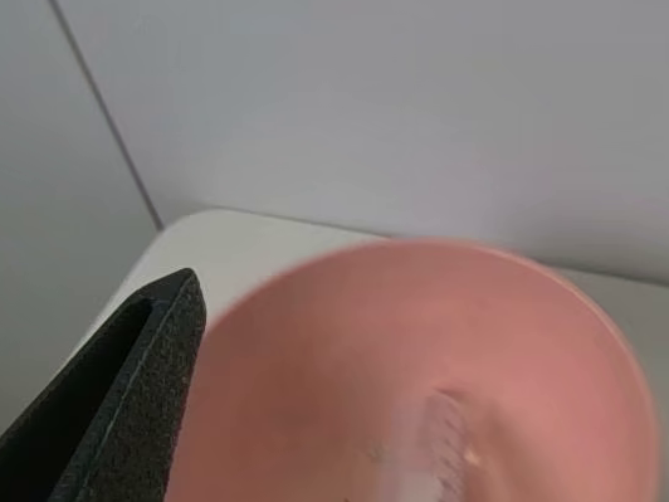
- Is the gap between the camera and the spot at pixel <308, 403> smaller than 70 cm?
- Yes
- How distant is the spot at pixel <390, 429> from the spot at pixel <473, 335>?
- Looks like 49 mm.
